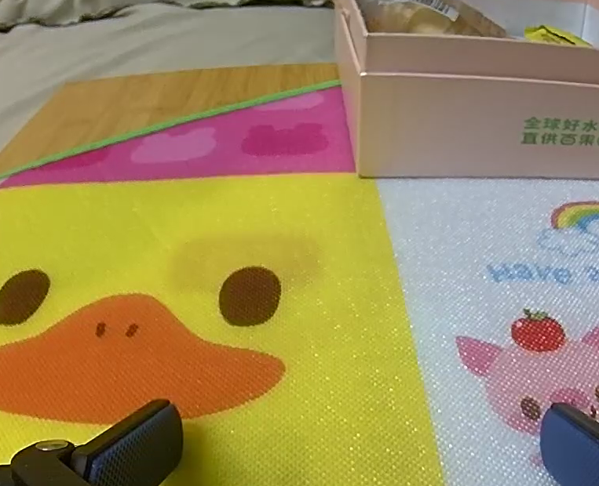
How far into the scene is the cartoon play mat at 214,241, counting from the camera, in inches?
Answer: 9.0in.
Estimate the distance that separates the cartoon play mat at 214,241 and the pink cardboard box at 543,131. I need it in inches.
Answer: 5.9in.
what depth is pixel 217,469 at
I need it in inches.
Answer: 5.7in.
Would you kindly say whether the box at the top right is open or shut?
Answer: Open
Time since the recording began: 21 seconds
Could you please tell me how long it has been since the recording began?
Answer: 21 seconds
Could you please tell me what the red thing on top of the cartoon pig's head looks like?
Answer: A tomato
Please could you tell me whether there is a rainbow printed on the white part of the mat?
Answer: Yes, a rainbow is printed on the white part.
From where this photo was taken, how far away is the pink cardboard box at 543,131, in inches?
Answer: 9.6in.
